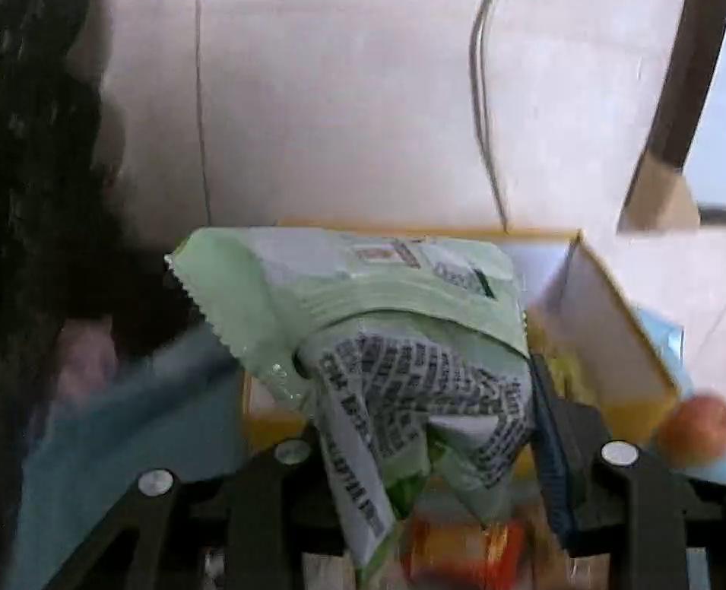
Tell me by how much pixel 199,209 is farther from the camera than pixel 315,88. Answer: The depth gap between pixel 315,88 and the farther pixel 199,209 is 7.1 cm.
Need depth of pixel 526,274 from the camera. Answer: The distance between the lens and pixel 526,274 is 49.2 cm.
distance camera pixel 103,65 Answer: Measured from the camera, pixel 103,65 is 35.3 cm away.
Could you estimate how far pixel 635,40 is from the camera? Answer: Measured from the camera, pixel 635,40 is 35.6 cm away.
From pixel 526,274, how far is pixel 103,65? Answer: In the real scene, pixel 526,274 and pixel 103,65 are separated by 49.1 cm, point to point.
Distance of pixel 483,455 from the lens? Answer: The camera sees pixel 483,455 at a depth of 9.9 cm.
